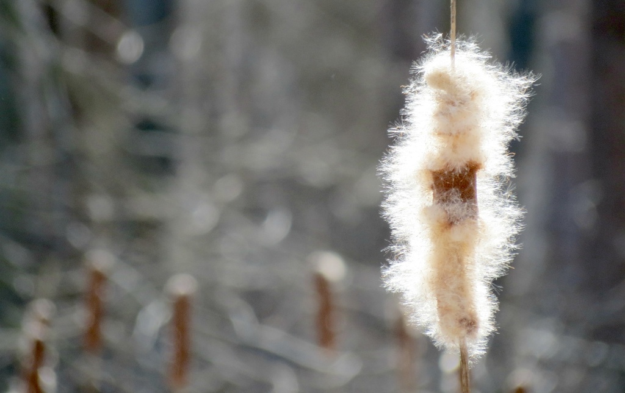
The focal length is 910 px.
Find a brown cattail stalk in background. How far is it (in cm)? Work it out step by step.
Position in the image: (326, 294)
Edges: (327, 251), (328, 353)
Apparent size = √((328 − 327)² + (353 − 251)²) = 102 px
Actual size ≈ 15.8 cm
Distance = focal length × actual size ÷ apparent size = 910 × 15.8 ÷ 102 = 141.0 cm
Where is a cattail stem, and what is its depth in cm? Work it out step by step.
Position in the image: (94, 310)
Edges: (93, 354), (97, 267)
Apparent size = √((97 − 93)² + (354 − 267)²) = 87 px
Actual size ≈ 13.1 cm
Distance = focal length × actual size ÷ apparent size = 910 × 13.1 ÷ 87 = 137.0 cm
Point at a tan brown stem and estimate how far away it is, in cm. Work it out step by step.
Position in the image: (180, 342)
Edges: (179, 388), (183, 294)
Apparent size = √((183 − 179)² + (388 − 294)²) = 94 px
Actual size ≈ 13.2 cm
Distance = focal length × actual size ÷ apparent size = 910 × 13.2 ÷ 94 = 127.8 cm
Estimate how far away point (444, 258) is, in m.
0.854
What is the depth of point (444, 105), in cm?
84.0
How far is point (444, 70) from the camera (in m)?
0.836
